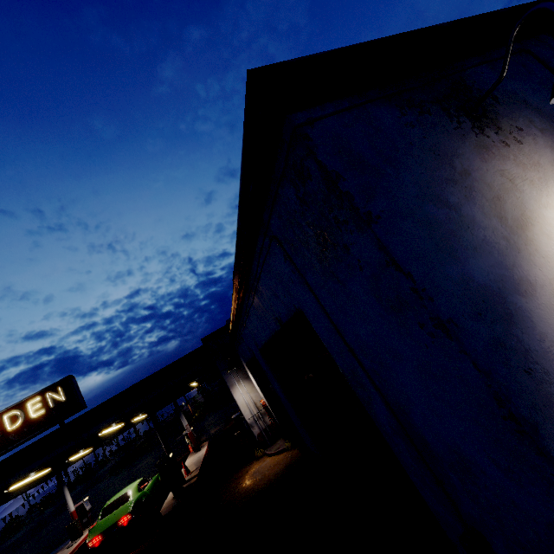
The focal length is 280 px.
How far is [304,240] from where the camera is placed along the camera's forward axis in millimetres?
1912

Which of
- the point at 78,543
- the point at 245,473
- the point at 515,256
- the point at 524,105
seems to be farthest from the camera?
the point at 78,543

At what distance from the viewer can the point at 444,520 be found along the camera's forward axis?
2057 millimetres

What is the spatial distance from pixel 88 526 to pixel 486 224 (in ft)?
82.7

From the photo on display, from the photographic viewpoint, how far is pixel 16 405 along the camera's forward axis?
11336 millimetres

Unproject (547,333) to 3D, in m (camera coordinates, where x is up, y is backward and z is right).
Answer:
(-0.26, -1.25, 1.22)

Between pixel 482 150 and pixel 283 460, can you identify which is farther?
pixel 283 460

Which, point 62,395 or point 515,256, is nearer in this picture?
point 515,256

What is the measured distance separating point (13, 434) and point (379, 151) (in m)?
16.1

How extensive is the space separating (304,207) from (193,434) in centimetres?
2187

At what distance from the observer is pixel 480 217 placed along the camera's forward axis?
1439mm

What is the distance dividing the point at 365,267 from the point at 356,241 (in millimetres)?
155

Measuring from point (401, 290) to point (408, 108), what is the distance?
3.74 feet

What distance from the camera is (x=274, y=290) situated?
301 cm

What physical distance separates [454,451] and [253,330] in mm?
4083

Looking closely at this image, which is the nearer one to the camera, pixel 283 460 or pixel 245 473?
pixel 283 460

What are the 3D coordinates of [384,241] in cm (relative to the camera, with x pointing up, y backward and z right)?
(17, -128, 50)

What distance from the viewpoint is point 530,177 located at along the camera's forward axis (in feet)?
5.31

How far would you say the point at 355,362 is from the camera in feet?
6.93

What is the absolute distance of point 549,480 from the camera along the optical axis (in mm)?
1096

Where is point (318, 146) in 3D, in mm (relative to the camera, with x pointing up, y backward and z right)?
(670, -1425, 216)

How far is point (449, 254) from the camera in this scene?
1320mm

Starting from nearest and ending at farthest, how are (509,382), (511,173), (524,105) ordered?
(509,382) < (511,173) < (524,105)
